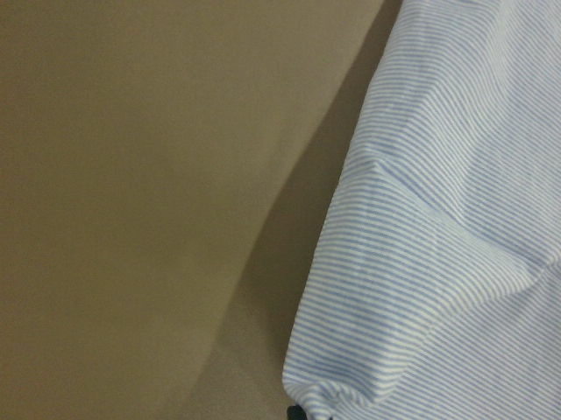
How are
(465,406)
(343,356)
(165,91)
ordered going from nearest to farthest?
(343,356), (165,91), (465,406)

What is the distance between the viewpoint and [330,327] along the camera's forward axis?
16.6 centimetres

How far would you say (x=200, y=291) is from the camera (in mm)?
190

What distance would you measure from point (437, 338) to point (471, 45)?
0.493 ft

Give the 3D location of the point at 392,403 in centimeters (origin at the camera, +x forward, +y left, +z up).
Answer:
(19.2, -5.2, -9.0)

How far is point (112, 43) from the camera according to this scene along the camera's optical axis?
0.179 m

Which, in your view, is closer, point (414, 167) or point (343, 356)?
point (343, 356)

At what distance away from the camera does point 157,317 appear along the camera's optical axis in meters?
0.185

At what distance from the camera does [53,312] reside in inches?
6.87

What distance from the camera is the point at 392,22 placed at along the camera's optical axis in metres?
0.213

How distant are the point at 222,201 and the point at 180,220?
2.1 cm

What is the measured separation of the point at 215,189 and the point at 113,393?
0.334 feet

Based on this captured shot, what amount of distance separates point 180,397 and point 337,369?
7.6 centimetres

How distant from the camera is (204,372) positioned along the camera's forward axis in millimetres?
191

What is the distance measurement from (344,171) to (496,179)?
0.085m

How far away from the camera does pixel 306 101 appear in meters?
0.201

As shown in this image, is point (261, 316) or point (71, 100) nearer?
point (71, 100)

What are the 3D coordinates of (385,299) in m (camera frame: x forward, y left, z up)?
(0.167, -0.043, -0.036)

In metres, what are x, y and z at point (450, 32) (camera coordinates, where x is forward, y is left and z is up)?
(0.207, -0.086, 0.091)

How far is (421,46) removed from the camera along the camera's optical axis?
0.667 feet

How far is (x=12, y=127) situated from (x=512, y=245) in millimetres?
240

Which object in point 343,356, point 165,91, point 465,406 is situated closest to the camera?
point 343,356
